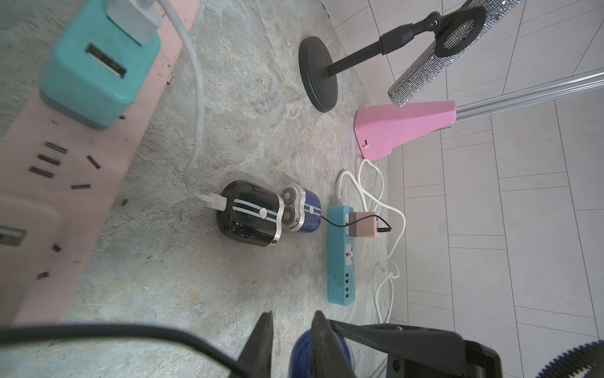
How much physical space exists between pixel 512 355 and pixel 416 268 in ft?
0.866

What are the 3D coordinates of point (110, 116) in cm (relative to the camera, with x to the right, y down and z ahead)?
(-9.0, -3.8, 10.4)

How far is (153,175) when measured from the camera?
0.150m

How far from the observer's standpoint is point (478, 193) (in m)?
0.635

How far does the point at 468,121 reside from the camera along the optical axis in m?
0.703

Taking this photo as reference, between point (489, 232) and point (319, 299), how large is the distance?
584mm

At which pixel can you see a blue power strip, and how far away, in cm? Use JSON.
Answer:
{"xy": [340, 261], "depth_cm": 34.9}

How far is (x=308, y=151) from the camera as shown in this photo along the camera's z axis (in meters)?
0.325

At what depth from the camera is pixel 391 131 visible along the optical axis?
0.485 meters

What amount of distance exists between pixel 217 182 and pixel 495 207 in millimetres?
765

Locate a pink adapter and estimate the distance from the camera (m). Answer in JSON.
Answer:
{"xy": [362, 224], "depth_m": 0.360}

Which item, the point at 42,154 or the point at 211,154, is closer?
the point at 42,154

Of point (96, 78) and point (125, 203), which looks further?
point (125, 203)

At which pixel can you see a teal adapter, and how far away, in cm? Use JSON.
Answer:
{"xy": [94, 75], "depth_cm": 9.0}

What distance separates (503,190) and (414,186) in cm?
22.5

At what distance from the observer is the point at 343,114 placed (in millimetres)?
449

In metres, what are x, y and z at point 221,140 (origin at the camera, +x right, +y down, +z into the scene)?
(-0.068, -0.051, 0.198)

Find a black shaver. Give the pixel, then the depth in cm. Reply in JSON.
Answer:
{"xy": [248, 213], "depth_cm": 19.3}

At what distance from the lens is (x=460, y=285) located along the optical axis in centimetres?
61.0

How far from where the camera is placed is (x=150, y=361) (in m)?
0.144

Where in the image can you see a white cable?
(199, 114)
